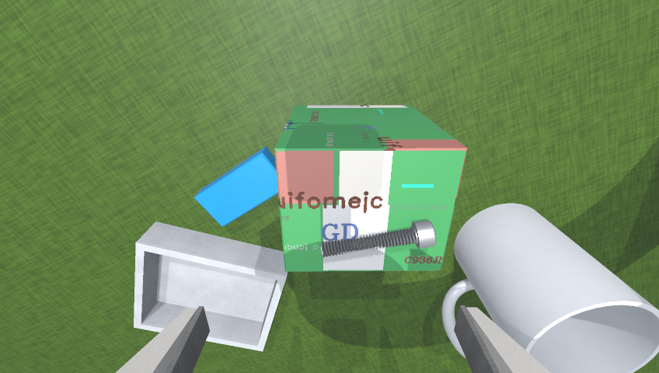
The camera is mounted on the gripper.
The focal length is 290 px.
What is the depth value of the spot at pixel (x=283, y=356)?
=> 338 mm
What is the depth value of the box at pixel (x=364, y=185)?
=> 133 mm
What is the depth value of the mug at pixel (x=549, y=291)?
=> 174 mm
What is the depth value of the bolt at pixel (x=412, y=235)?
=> 136 mm
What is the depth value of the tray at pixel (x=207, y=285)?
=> 285 mm
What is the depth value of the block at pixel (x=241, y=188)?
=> 224 mm
